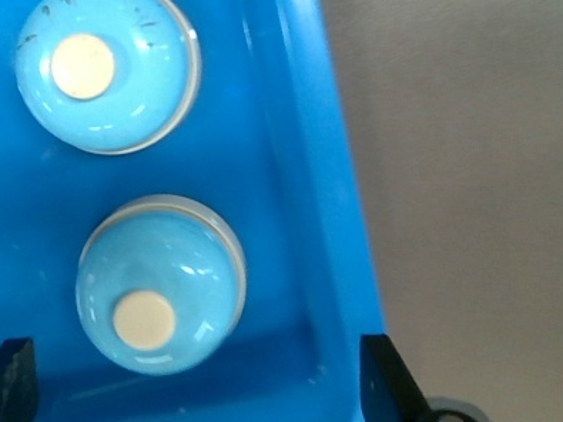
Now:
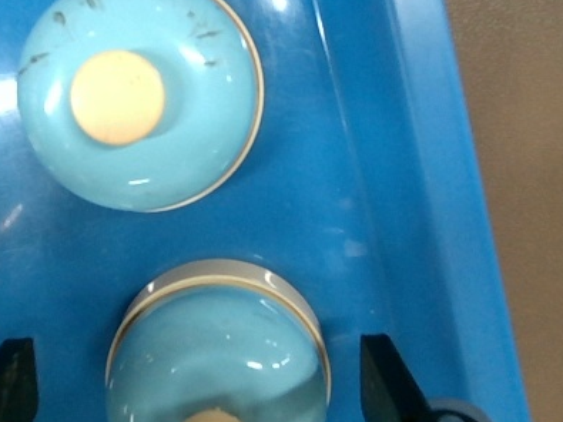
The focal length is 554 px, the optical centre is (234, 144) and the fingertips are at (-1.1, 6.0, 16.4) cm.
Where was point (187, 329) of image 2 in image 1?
[136, 237]
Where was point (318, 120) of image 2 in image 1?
[243, 95]
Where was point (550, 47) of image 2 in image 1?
[418, 39]
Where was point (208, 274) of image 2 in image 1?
[158, 204]
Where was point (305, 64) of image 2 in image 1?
[235, 52]
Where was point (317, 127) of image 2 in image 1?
[242, 100]
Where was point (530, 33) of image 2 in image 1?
[405, 29]
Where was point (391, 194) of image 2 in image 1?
[290, 151]
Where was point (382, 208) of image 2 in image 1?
[287, 163]
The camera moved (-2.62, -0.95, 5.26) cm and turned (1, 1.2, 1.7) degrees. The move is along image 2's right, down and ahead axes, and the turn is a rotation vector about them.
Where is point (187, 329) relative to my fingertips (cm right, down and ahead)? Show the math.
Match in image 1: (136, 237)
Lens distortion: small
With the camera's turn undone = (136, 237) rotated by (-1, -1.2, -1.7) degrees = (127, 250)
Parallax in y = 250 − 329 = -79 px
Pixels from centre = 250 − 144 = 106 px
Depth = (focal length × move down − pixels from centre × move ahead) / parallax = (554 × (-0.95) − 106 × 5.26) / (-79) = (-526.3 − 557.56) / (-79) = -1083.86 / (-79) = 13.7 cm
Right of the camera = (x − centre x) × depth / focal length = (187 − 234) × 13.7 / 554 = -1.2 cm
Down from the camera = (y − centre y) × depth / focal length = (329 − 144) × 13.7 / 554 = 4.6 cm
Offset = (right, down, depth) − fingertips = (-1.2, 4.6, 13.7) − (-1.1, 6.0, 16.4) = (-0.1, -1.4, -2.7) cm
Between the fingers? maybe
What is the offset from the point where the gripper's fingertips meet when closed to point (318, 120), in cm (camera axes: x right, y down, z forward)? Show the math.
Match in image 1: (243, 95)
Lens distortion: small
With the camera's turn undone = (243, 95) rotated by (-1, -1.2, -1.7) degrees = (230, 105)
Parallax in x = 230 − 318 = -88 px
Pixels from centre = 230 − 234 = -4 px
Depth = (focal length × move right − pixels from centre × move ahead) / parallax = (554 × (-2.62) − (-4) × 5.26) / (-88) = (-1451.48 − (-21.04)) / (-88) = -1430.44 / (-88) = 16.3 cm
Right of the camera = (x − centre x) × depth / focal length = (318 − 234) × 16.3 / 554 = 2.5 cm
Down from the camera = (y − centre y) × depth / focal length = (120 − 144) × 16.3 / 554 = -0.7 cm
Offset = (right, down, depth) − fingertips = (2.5, -0.7, 16.3) − (-1.1, 6.0, 16.4) = (3.6, -6.7, -0.1) cm
Between the fingers? no
